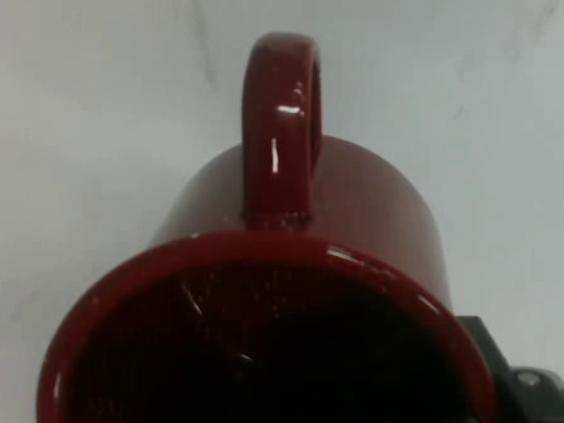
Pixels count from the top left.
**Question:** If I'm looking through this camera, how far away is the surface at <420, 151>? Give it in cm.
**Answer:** 33.0 centimetres

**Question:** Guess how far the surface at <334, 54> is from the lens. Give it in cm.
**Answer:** 33.1 centimetres

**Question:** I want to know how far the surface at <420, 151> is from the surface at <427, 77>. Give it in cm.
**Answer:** 3.2 centimetres

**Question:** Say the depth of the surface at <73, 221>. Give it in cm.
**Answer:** 37.0 centimetres

